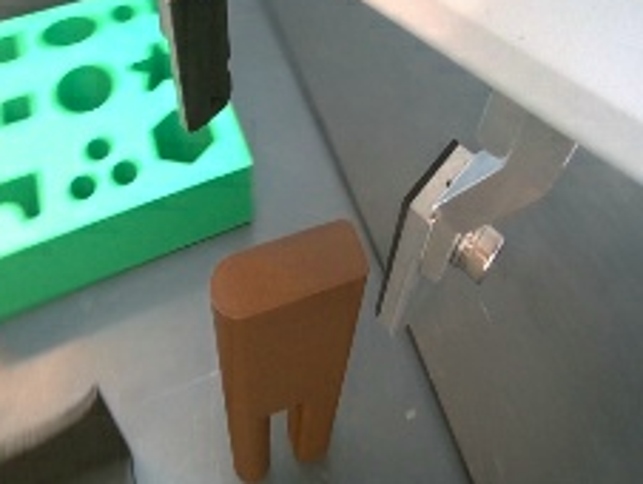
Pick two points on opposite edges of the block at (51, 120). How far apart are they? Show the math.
Physical span ≈ 23.2 cm
Endpoints: (12, 21), (112, 272)
Span in pixels = √((112 - 12)² + (272 - 21)²) = 270 px
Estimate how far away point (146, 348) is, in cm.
32.8
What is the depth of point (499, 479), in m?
0.269
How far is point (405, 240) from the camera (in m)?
0.115
